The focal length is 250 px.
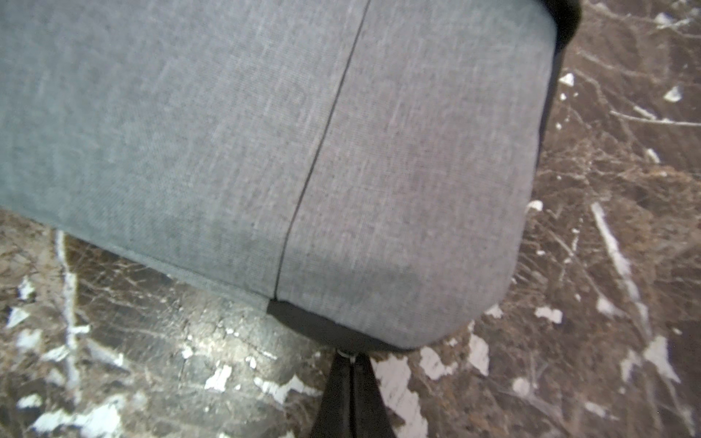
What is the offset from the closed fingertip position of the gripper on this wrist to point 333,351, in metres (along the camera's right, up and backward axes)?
(-0.006, 0.001, -0.004)

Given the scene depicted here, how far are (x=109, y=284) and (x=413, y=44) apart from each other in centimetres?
14.6

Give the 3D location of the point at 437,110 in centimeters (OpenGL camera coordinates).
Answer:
(3.1, 3.5, -8.5)

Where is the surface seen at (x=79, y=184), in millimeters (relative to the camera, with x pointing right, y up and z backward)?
(-78, 10, -71)

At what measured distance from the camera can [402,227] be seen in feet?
0.259

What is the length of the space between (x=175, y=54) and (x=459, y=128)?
96 mm

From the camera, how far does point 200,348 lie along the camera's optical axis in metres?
0.098

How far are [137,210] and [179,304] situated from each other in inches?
1.80

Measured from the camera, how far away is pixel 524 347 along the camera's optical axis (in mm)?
102

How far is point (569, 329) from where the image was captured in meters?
0.104

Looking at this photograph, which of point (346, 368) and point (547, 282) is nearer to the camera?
point (346, 368)

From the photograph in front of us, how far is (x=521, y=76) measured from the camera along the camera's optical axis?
0.285ft

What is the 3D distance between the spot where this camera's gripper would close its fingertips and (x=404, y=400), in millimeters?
28

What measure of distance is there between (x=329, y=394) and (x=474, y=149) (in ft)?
0.280

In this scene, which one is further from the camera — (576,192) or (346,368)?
(576,192)

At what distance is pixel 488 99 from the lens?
86 mm

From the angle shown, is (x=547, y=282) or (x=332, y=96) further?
(x=547, y=282)

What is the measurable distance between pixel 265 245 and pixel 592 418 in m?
0.143

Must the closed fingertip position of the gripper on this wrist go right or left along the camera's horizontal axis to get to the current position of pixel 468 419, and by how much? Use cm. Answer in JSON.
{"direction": "right", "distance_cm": 4.8}

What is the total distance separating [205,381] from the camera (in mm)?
96

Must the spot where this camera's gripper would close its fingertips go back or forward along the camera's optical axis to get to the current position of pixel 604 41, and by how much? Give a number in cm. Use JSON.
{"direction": "forward", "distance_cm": 2.7}

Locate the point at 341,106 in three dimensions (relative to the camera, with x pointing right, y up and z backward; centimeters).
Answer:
(-0.2, 3.4, -7.8)

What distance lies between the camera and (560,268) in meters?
0.107

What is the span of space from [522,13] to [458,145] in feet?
0.190

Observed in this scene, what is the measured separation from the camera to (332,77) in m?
0.079
